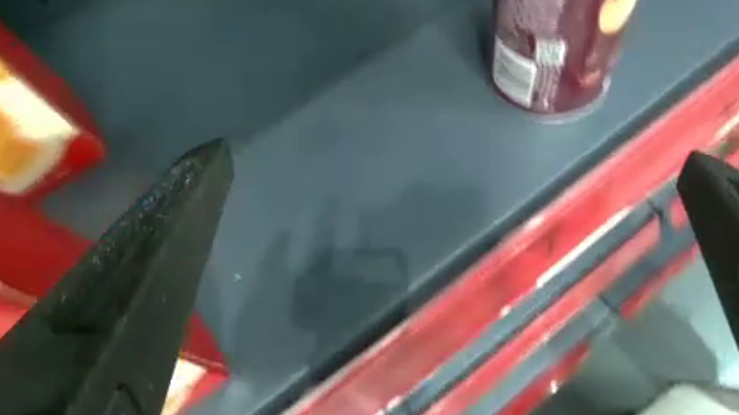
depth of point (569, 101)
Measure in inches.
11.4
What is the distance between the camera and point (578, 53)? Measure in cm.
25.3
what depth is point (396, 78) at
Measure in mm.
330
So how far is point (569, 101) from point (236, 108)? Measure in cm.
18.6
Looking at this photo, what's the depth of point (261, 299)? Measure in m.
0.288
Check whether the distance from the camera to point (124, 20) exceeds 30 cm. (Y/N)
Y.
